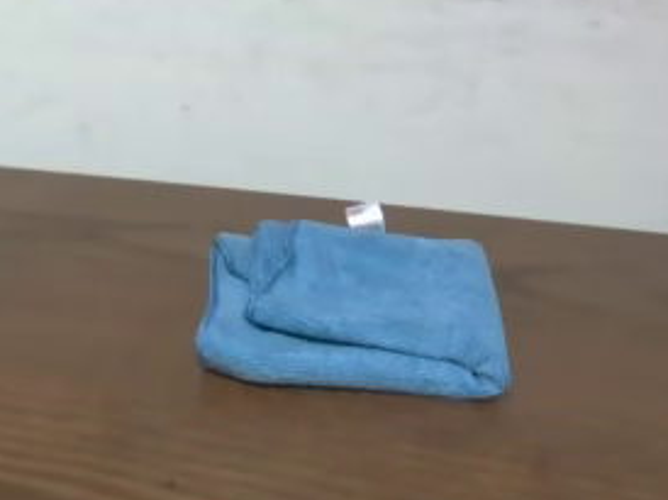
The width across the blue cloth works out to 15.5 centimeters.
Looking at the white tag and the blue cloth, the camera sits closer to the blue cloth.
